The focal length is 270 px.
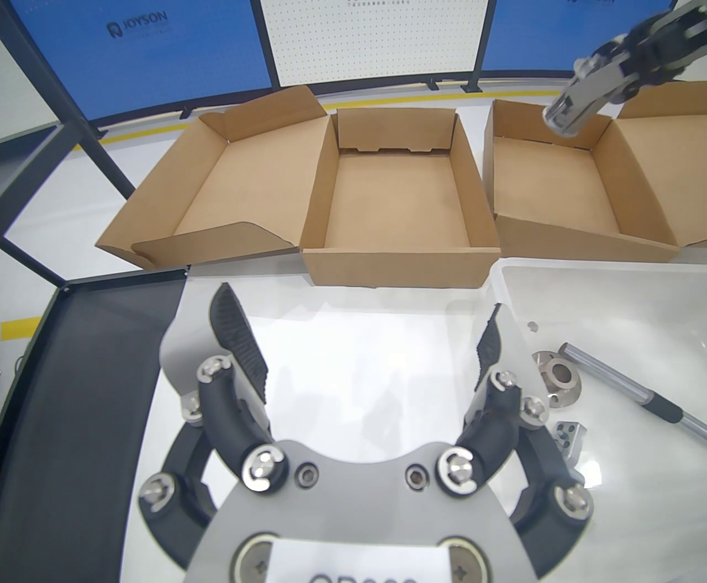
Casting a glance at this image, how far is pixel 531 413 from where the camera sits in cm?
7.7

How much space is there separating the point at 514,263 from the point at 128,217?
1.637 feet

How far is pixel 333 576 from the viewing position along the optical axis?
0.149 feet

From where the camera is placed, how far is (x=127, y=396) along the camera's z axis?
0.294m

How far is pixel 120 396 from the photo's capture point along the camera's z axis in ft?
0.967

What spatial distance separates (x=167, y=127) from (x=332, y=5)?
114.4cm

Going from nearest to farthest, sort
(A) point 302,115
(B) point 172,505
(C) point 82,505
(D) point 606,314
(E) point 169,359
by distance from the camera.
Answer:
(B) point 172,505
(E) point 169,359
(C) point 82,505
(D) point 606,314
(A) point 302,115

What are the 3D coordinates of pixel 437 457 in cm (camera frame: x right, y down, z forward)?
(2.1, 3.9, 6.1)

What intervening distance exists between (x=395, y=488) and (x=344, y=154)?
0.515m

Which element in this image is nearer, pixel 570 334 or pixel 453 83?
pixel 570 334

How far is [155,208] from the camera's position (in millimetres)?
352

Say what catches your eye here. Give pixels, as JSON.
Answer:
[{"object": "clear bin", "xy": [636, 309]}]

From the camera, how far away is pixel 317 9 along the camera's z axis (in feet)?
4.418

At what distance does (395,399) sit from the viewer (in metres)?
0.261

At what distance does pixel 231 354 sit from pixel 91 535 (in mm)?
315

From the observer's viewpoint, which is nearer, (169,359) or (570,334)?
(169,359)

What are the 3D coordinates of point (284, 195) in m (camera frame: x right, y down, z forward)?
(-0.080, -0.126, 0.339)

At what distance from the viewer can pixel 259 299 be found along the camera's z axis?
0.333 m
